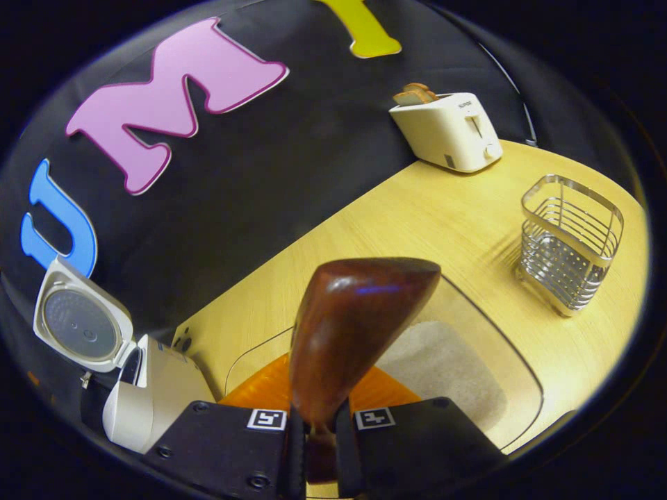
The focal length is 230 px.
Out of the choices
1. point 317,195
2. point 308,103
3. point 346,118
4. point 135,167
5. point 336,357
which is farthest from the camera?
point 317,195

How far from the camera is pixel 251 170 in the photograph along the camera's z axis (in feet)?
1.17

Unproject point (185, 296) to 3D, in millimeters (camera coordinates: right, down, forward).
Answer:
(-377, 137, 469)

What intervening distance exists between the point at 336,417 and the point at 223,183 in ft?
1.32

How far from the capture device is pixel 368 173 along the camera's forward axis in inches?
18.21

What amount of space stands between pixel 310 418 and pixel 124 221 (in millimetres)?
460

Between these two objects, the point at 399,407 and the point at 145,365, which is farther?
the point at 145,365

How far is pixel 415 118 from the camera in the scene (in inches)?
12.94

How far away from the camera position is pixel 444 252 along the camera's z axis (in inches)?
10.72

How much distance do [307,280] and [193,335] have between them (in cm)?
40.0

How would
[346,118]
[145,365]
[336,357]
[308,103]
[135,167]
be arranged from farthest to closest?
[346,118] > [308,103] > [135,167] > [145,365] > [336,357]

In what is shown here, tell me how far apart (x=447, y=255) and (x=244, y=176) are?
0.36m

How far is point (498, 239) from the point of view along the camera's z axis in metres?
0.23

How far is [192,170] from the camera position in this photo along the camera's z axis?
11.80 inches

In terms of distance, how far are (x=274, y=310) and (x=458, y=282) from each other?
12.21 inches

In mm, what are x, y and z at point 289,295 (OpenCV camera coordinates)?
(-79, 94, 389)

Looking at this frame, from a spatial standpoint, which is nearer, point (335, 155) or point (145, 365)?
point (145, 365)

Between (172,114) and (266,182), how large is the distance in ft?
0.76

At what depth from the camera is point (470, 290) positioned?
0.21 m

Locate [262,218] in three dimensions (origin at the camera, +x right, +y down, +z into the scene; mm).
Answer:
(-143, -74, 435)

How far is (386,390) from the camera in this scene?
3.32 inches

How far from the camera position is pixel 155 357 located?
0.22 metres

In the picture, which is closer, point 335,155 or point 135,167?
point 135,167
